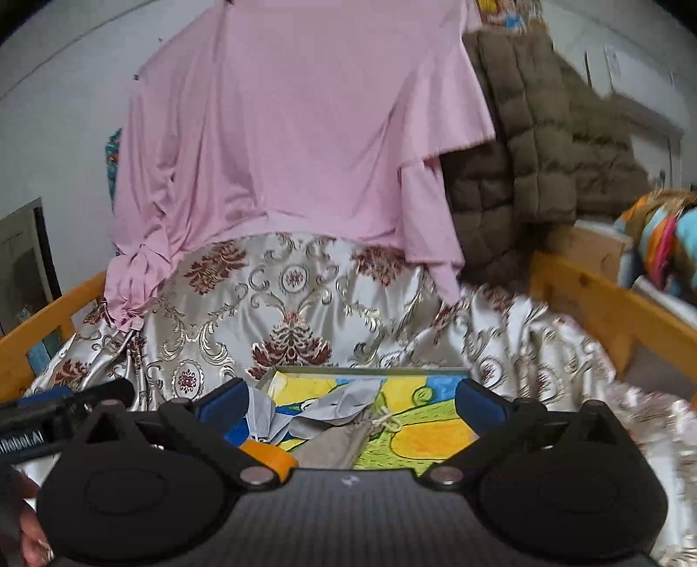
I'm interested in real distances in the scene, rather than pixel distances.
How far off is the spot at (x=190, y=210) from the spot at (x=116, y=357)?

22.9 in

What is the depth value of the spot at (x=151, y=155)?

34.5 in

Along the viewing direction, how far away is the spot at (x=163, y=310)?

24.3 in

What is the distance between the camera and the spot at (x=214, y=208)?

37.7 in

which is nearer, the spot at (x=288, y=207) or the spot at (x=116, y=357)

the spot at (x=116, y=357)

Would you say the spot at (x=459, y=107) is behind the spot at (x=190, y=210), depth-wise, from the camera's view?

no

